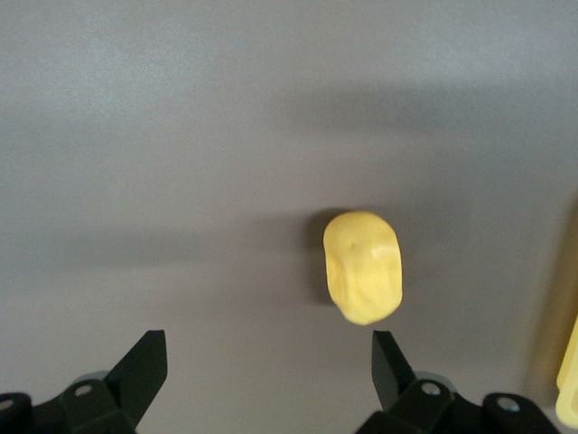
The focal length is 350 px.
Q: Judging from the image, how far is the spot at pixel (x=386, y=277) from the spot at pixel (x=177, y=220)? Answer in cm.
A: Close to 16.1 cm.
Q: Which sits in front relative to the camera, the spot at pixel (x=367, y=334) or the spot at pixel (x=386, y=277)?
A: The spot at pixel (x=386, y=277) is the nearer one.
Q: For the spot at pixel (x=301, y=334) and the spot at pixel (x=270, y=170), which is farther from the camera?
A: The more distant is the spot at pixel (x=301, y=334).
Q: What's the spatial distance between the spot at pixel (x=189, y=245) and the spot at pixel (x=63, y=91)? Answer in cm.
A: Around 13.7 cm, point to point.
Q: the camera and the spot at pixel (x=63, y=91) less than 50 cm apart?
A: Yep
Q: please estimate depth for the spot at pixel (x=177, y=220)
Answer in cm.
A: About 27.0 cm from the camera.
